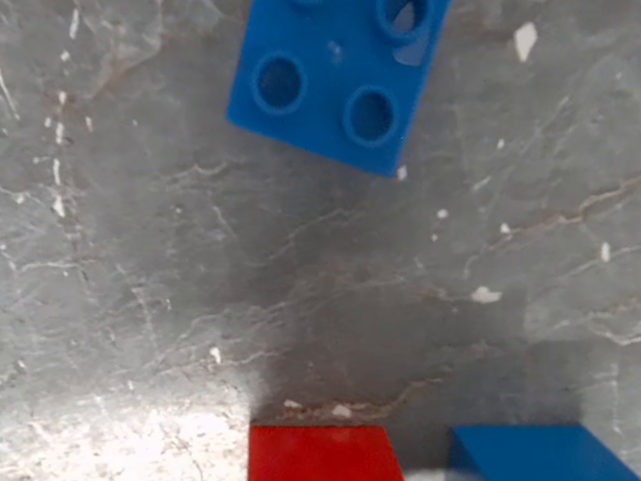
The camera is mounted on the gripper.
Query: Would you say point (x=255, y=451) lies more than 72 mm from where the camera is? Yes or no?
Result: Yes.
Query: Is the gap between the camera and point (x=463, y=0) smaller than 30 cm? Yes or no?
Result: Yes.
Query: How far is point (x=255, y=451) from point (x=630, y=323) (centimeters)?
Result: Roughly 8.9 cm.
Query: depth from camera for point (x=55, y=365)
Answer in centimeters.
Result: Roughly 13.8 cm.
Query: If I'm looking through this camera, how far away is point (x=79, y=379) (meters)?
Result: Roughly 0.139 m.
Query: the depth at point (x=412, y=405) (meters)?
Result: Roughly 0.146 m.
